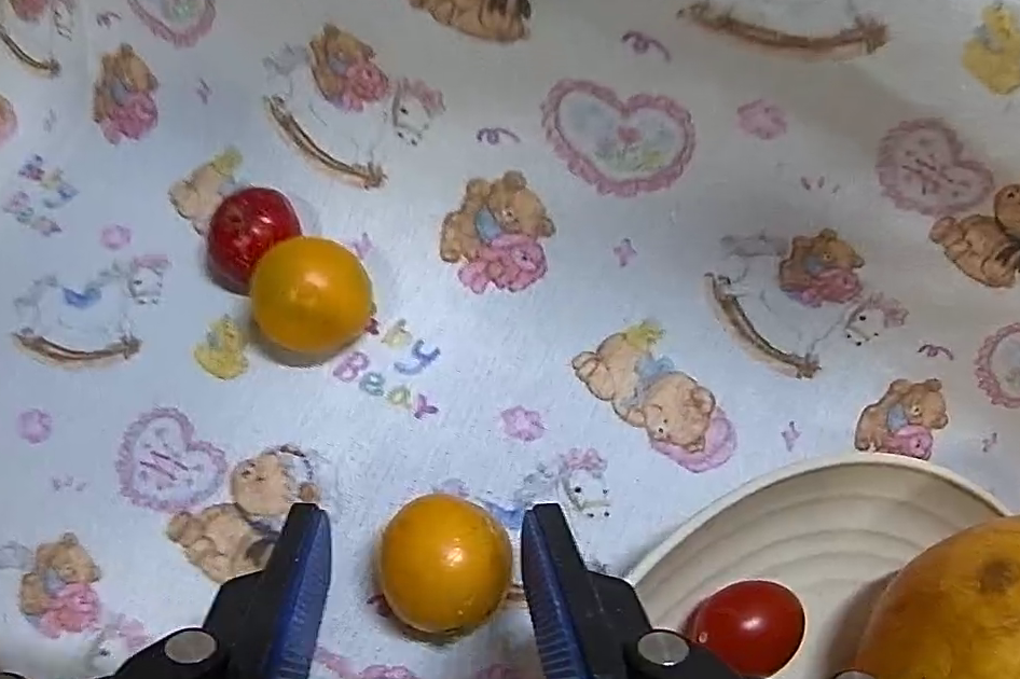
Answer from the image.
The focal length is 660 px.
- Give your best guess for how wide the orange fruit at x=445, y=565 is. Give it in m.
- 0.029m.
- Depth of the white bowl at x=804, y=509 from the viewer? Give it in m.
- 0.135m.
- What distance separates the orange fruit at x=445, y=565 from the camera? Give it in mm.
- 123mm.
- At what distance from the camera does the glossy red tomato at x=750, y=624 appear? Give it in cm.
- 11.8cm.
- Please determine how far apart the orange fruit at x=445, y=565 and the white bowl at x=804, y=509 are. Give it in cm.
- 8.7cm.
